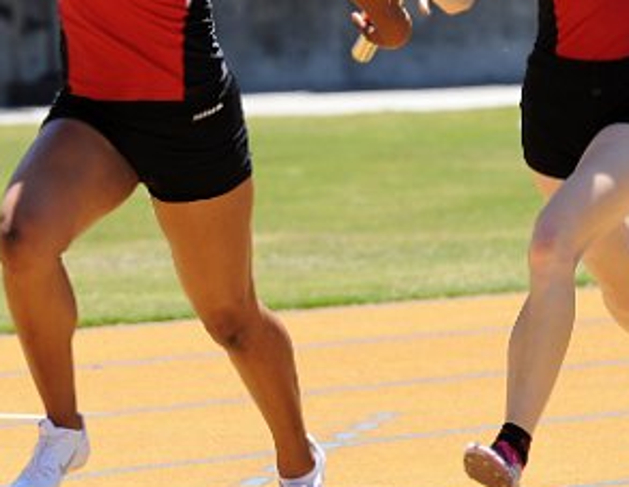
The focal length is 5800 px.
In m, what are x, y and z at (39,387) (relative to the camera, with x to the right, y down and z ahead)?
(-0.71, 0.37, 15.00)

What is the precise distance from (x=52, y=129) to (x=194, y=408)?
552 cm

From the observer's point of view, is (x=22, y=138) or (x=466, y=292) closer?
(x=466, y=292)

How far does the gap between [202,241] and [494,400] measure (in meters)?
5.81

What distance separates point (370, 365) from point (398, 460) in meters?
4.28

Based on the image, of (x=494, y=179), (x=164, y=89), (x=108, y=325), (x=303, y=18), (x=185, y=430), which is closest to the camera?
(x=164, y=89)

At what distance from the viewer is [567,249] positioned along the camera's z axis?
615 inches

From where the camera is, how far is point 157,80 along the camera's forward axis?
585 inches

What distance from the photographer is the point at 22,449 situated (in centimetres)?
1888

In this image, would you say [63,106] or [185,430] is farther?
[185,430]

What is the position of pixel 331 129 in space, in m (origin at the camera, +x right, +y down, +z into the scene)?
(0.14, -0.93, 47.21)

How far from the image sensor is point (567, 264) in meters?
15.6

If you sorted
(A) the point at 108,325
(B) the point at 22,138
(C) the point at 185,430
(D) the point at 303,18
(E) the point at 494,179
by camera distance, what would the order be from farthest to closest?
(D) the point at 303,18 > (B) the point at 22,138 > (E) the point at 494,179 > (A) the point at 108,325 > (C) the point at 185,430

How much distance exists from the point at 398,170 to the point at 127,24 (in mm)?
25173

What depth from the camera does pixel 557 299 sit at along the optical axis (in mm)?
15601

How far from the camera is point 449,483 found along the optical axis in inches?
679

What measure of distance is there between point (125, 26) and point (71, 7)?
0.61 ft

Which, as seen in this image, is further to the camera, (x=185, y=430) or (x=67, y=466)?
(x=185, y=430)

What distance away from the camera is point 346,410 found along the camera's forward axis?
2028 centimetres

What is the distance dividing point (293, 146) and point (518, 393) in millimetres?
28549

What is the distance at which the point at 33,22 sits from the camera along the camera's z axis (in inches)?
2353

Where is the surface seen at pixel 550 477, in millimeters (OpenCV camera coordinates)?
(706, 700, 17370)

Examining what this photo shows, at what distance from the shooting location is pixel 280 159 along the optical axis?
41879mm
